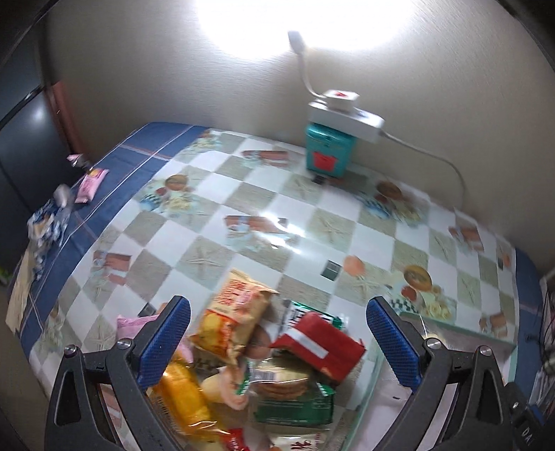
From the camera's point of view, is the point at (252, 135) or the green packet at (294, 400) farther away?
point at (252, 135)
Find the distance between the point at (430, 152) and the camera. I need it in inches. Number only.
11.4
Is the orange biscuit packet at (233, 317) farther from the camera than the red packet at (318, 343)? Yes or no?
yes
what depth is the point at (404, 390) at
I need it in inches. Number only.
6.4
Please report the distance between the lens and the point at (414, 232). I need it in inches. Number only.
12.0
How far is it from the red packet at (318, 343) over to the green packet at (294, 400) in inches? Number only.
2.5
